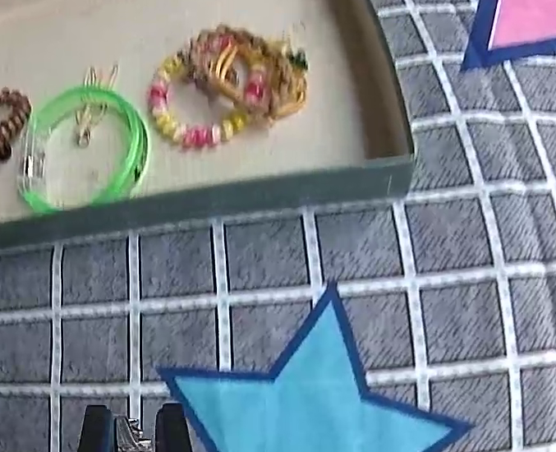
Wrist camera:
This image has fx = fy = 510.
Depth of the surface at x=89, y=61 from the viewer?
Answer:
Approximately 29.2 cm.
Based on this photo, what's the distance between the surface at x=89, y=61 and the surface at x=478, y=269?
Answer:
Approximately 25.0 cm.
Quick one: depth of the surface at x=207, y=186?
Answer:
Approximately 21.1 cm.
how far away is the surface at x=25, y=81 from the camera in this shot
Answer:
Approximately 29.6 cm.
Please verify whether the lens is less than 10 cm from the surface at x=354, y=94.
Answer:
No.
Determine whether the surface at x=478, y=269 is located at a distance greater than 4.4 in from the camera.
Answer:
Yes.
